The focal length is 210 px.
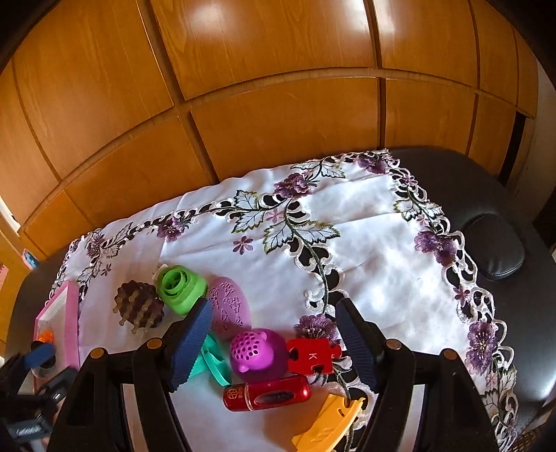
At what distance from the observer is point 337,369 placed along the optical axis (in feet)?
0.51

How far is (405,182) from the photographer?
28.5cm

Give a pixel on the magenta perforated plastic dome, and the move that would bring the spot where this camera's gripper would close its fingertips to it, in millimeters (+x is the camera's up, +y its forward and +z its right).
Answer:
(259, 351), offset (-47, 19, -12)

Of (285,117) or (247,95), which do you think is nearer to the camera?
(247,95)

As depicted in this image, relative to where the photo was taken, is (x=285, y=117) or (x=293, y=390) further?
(x=285, y=117)

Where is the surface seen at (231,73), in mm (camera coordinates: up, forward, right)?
(286, 272, -70)

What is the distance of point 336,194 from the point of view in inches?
11.45

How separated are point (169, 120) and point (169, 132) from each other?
0.96 inches

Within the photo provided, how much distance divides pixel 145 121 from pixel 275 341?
413mm

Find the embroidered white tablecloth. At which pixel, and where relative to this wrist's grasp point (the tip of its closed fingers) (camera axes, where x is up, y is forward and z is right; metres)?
[365, 243], offset (0.036, 0.104, 0.106)

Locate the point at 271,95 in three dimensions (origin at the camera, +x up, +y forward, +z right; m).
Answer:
(0.261, 0.313, -0.003)

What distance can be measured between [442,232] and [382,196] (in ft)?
0.33

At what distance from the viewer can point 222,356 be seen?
16.7 cm

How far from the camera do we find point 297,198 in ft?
0.99

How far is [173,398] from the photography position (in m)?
0.16

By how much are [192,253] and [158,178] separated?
0.770 feet

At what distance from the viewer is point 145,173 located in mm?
378

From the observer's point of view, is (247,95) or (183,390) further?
(247,95)

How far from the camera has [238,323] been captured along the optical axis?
0.18 m
